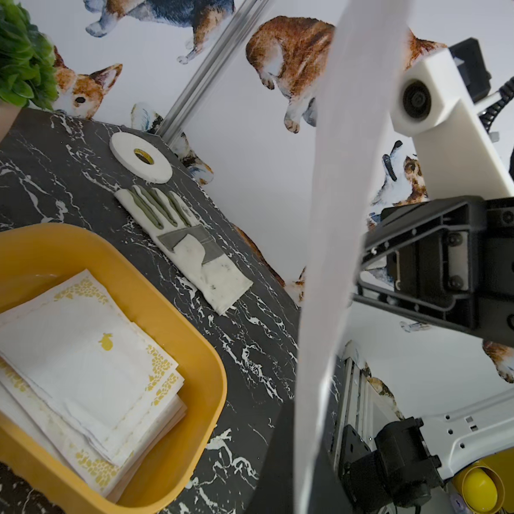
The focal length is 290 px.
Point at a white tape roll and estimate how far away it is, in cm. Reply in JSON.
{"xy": [137, 154], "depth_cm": 57.0}
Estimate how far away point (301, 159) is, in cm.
67.6
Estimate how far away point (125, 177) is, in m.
0.508
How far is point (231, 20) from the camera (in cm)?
62.7
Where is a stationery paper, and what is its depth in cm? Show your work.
Position in the image: (68, 341)
Edge pixels: (31, 300), (151, 425)
Span in the image = sqrt((151 - 31)^2 + (425 - 300)^2) = 173 px
True span: about 15.4 cm
Depth = focal length * true span / span in the image = 290 * 15.4 / 173 = 25.8 cm
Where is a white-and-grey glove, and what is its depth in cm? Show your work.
Position in the image: (168, 220)
Edge pixels: (139, 186), (236, 300)
Span in the image = sqrt((236 - 139)^2 + (300 - 186)^2) = 150 px
True span: about 25.3 cm
Depth = focal length * true span / span in the image = 290 * 25.3 / 150 = 48.9 cm
